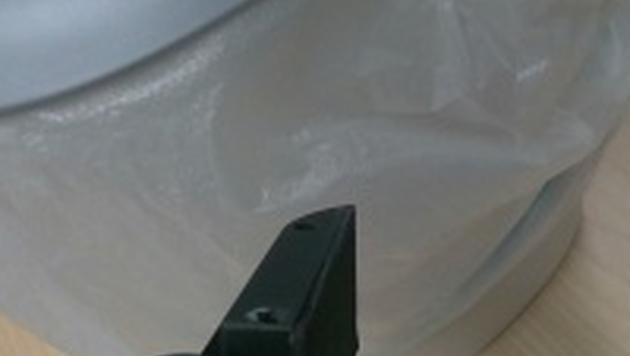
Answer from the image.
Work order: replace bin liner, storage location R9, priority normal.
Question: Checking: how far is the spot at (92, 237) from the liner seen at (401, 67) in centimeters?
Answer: About 7.6 centimetres apart.

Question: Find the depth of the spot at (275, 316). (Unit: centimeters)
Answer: 7.7 centimetres.

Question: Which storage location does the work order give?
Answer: The work order gives storage location R9.

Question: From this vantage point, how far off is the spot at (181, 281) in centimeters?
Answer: I'd estimate 16.8 centimetres.

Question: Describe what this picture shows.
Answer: A black gripper part is in front of a rounded bin-like container covered in thin, translucent whitish plastic, with a grey lid-like surface at the top left and a light wood-look surface beneath.

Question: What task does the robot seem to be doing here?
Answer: Reaching toward a lined bin

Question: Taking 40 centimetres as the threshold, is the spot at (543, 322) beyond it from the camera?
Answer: no

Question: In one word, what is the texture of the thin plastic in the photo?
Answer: Wrinkled

